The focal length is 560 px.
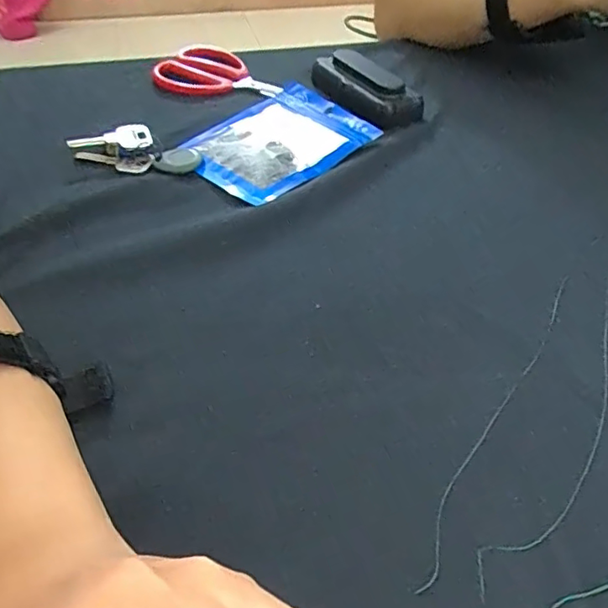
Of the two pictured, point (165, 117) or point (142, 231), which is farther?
point (165, 117)

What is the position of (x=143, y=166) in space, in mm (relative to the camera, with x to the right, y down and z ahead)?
(-113, -96, 395)

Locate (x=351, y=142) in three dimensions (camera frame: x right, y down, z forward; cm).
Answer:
(3.5, -11.9, 41.5)

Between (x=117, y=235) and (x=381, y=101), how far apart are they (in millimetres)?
238

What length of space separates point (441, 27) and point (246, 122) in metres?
0.334

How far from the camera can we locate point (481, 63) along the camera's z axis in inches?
19.75

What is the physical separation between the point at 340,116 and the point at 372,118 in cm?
2.8

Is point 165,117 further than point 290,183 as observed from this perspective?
Yes

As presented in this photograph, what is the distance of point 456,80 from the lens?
50.0 cm

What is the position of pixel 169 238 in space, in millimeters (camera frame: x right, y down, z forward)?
(-84, -41, 349)

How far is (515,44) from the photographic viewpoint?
1.600 ft

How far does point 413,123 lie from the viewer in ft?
1.483

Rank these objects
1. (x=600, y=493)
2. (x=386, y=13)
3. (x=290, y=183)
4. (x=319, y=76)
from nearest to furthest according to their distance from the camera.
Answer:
(x=600, y=493), (x=290, y=183), (x=319, y=76), (x=386, y=13)

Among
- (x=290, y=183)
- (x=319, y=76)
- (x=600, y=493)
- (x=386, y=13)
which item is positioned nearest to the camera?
(x=600, y=493)

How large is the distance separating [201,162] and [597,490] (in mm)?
315

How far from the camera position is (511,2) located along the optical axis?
47.4cm

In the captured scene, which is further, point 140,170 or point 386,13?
point 386,13

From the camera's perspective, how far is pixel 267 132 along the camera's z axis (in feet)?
1.373

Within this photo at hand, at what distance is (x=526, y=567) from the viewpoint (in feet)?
0.717

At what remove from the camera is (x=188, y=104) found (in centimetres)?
48.4

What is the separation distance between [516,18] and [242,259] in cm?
33.6

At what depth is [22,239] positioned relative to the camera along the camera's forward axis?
0.335 metres

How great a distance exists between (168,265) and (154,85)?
0.233 m
